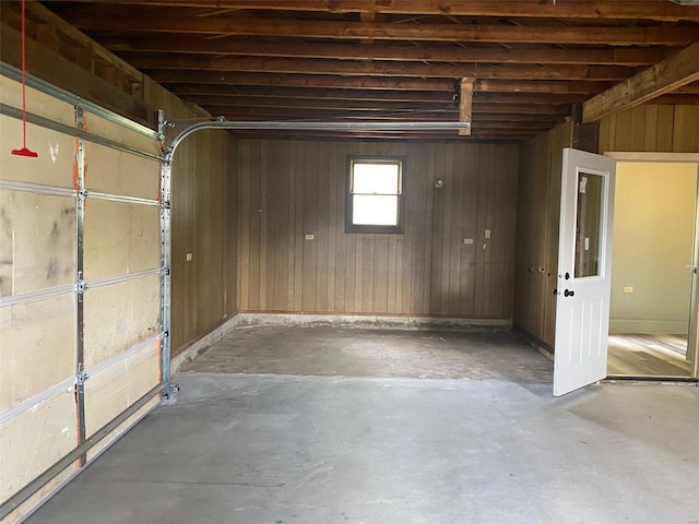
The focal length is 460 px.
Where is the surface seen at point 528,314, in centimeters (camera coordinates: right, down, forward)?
(230, 68, 597)

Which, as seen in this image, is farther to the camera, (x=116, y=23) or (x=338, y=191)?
(x=338, y=191)

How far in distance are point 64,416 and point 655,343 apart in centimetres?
628

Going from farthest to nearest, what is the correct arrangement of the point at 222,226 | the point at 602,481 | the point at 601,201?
the point at 222,226, the point at 601,201, the point at 602,481

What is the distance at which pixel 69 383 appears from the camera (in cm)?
243

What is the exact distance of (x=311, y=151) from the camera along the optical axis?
6602 mm

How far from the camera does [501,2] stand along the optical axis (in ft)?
8.75

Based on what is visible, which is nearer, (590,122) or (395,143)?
(590,122)

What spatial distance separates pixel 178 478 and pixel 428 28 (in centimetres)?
308

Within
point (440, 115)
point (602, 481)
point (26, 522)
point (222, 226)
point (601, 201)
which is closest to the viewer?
point (26, 522)

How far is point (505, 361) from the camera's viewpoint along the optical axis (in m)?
4.94

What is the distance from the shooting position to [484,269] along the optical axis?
260 inches

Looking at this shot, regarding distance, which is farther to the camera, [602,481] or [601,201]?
[601,201]

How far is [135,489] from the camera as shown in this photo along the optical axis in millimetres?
2398

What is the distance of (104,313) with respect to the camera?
2768 millimetres

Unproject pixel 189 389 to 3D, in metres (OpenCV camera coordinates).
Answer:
(-1.35, 1.07, 3.89)

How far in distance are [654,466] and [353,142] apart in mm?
5106

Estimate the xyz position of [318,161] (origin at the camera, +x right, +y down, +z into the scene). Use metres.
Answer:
(-0.44, -1.44, 6.61)

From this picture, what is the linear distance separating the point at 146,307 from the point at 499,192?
16.4 ft

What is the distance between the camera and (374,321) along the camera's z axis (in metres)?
6.70

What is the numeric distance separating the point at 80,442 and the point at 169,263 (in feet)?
4.72

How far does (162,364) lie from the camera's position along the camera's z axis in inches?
140

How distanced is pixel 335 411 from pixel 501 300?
3.93m
